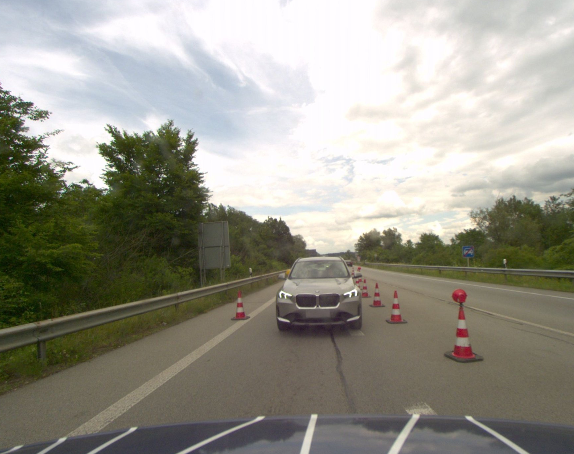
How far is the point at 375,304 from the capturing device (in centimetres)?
912

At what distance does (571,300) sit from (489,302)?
265 cm

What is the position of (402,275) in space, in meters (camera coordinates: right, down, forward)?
(10.10, 4.24, 24.95)

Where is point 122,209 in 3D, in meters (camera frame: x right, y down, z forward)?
(-7.64, -0.70, 15.20)

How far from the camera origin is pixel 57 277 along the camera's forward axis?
275 inches

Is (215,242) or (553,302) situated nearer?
(553,302)

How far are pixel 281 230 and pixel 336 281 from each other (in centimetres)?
4233

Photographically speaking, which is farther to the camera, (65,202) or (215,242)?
(215,242)

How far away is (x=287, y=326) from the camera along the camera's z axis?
580cm

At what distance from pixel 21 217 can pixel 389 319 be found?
9.68 meters

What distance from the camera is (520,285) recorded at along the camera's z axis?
14037 mm

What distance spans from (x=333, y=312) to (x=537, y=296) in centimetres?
1000

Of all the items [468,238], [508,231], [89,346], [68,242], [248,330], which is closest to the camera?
[89,346]

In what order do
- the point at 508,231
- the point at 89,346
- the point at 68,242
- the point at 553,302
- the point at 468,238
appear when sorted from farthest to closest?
the point at 468,238
the point at 508,231
the point at 553,302
the point at 68,242
the point at 89,346

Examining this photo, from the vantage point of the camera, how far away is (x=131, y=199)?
53.3 feet

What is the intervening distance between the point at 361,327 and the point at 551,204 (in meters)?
75.3

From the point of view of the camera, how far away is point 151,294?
11781mm

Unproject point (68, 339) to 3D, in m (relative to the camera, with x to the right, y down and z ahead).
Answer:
(-3.56, 1.87, 5.13)

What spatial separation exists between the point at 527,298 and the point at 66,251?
14.2m

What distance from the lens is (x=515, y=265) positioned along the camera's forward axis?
64.8 ft

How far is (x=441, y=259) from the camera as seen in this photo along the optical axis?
3121 cm

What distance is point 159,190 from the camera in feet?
52.2
